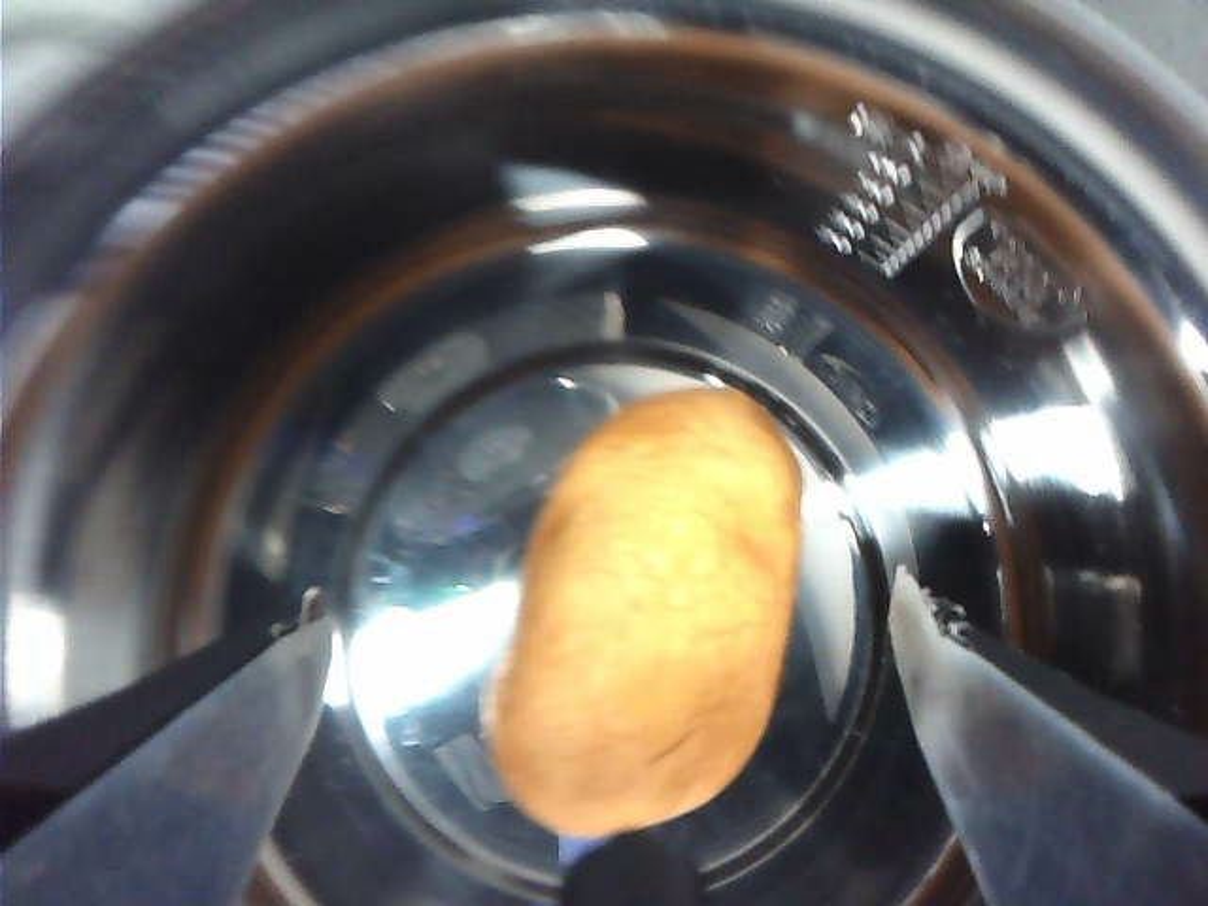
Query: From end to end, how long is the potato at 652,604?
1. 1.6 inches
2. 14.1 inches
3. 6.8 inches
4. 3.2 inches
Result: 4. 3.2 inches
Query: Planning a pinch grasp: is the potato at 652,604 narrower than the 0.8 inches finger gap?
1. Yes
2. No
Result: 2. No
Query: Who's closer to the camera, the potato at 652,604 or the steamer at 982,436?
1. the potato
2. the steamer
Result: 1. the potato
